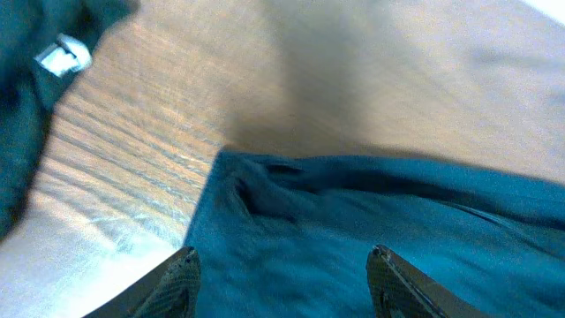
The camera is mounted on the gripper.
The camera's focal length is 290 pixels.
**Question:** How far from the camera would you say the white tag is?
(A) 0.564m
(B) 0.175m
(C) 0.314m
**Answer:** (B)

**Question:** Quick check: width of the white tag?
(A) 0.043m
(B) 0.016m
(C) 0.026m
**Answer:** (C)

